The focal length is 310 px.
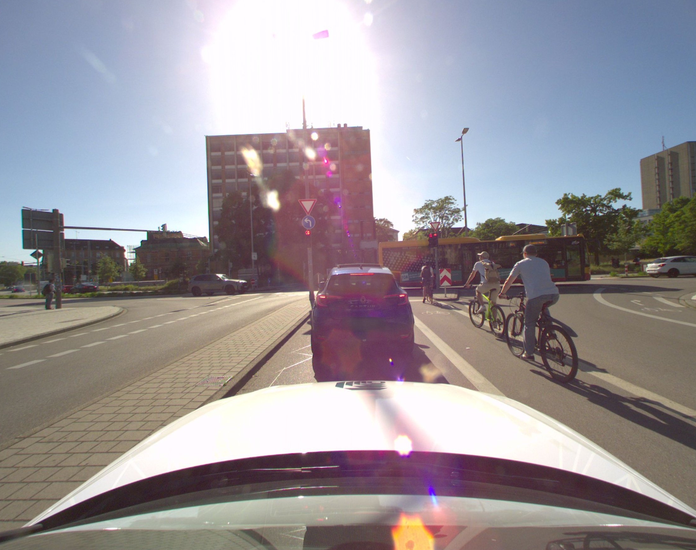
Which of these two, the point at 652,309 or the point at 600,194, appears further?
the point at 600,194

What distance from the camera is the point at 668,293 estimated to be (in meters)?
11.9

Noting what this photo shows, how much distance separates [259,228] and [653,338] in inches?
2019

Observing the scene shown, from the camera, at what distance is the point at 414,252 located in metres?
21.6

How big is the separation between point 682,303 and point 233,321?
14.6 metres

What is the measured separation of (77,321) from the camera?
1167 cm

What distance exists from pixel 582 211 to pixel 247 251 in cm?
5390

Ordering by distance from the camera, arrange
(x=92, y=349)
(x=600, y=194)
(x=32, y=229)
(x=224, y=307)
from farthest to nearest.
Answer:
(x=600, y=194), (x=32, y=229), (x=224, y=307), (x=92, y=349)

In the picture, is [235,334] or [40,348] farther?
[40,348]

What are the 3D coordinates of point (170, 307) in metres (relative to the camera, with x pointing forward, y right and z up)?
(16.16, -9.18, -1.63)

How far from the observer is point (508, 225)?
134 ft

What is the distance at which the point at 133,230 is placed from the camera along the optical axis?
24.4 metres

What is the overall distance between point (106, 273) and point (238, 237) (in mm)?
34045

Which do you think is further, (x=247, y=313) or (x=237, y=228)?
(x=237, y=228)

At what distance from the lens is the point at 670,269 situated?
1978 cm

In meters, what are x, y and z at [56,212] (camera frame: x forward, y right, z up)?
(19.67, -18.38, 3.90)

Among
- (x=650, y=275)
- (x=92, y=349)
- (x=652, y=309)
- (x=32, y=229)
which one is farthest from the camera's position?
(x=650, y=275)

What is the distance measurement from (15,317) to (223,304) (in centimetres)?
997

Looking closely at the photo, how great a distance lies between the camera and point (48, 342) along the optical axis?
8.13 meters

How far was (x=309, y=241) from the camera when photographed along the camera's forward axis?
176 ft

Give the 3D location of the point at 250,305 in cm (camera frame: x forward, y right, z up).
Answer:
(1395, -437, -136)

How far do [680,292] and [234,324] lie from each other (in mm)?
16764

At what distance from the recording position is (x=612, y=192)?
42895mm
